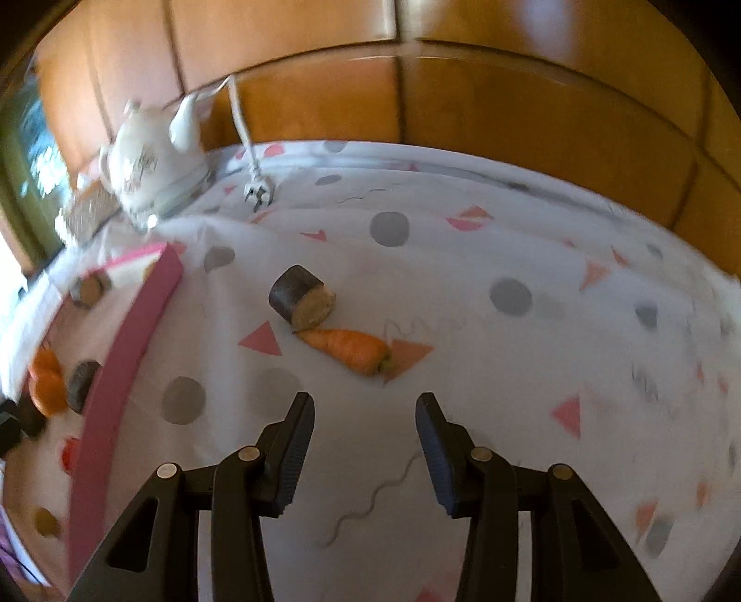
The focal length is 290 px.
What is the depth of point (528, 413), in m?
0.128
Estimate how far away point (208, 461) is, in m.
0.116
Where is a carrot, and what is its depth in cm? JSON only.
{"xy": [350, 350], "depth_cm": 13.9}
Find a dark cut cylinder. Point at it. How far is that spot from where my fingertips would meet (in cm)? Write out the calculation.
Where the fingertips would meet: at (366, 401), depth ≈ 12.9 cm
Dark cut cylinder: at (302, 301), depth ≈ 14.7 cm
Ahead = object depth - fingertip depth = 14.7 - 12.9 = 1.8 cm
Right of the fingertips ≈ -3.4 cm
Down from the fingertips ≈ -4.8 cm
Distance = √(ahead² + right² + down²) = √(1.8² + (-3.4)² + (-4.8)²) = 6.2 cm
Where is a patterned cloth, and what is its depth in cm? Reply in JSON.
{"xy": [510, 371], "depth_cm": 14.3}
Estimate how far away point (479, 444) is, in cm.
12.2
